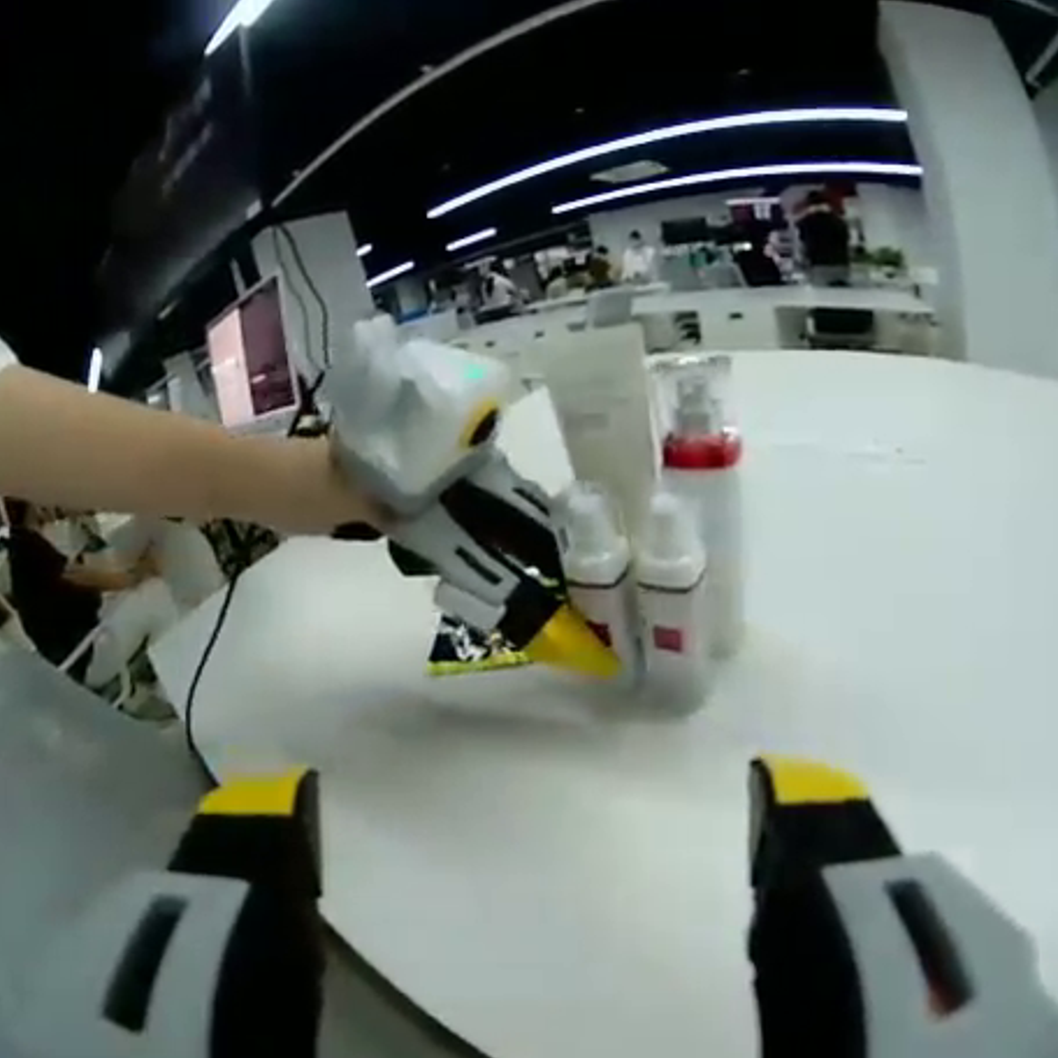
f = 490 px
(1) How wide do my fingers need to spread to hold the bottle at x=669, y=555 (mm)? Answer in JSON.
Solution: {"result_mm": 30}
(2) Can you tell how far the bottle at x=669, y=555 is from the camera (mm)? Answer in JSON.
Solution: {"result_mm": 202}
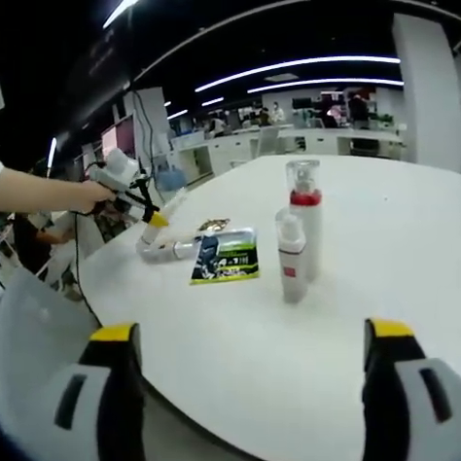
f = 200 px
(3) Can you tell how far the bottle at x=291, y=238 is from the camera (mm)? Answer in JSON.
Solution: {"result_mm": 217}
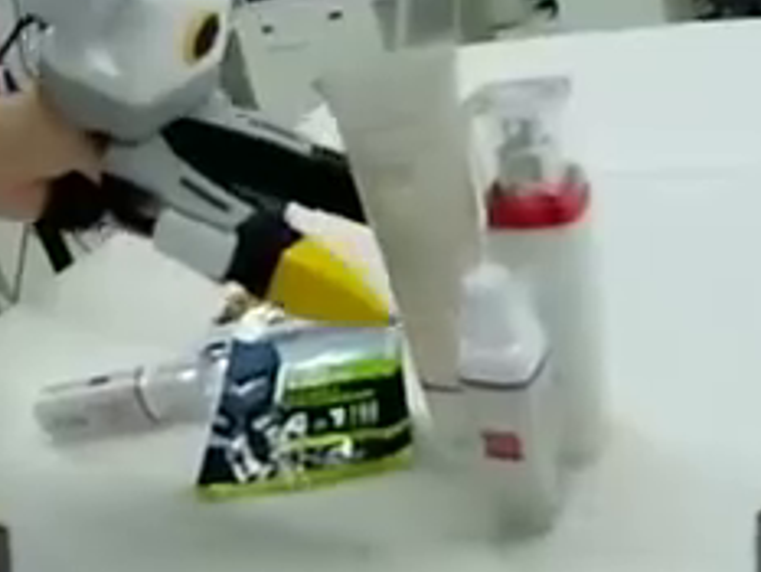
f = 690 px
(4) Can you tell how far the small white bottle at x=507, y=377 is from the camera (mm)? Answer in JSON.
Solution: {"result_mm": 225}
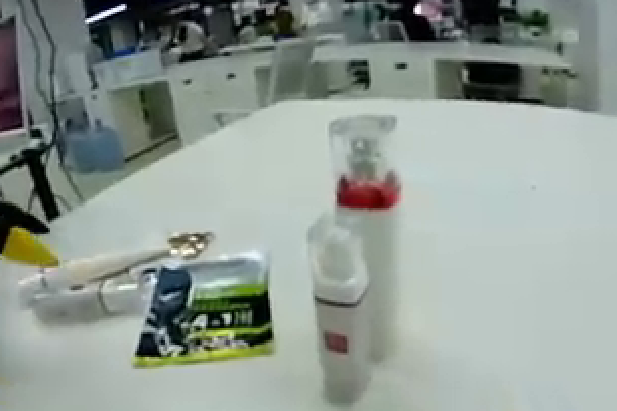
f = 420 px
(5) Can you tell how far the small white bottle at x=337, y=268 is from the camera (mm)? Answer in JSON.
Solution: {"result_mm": 222}
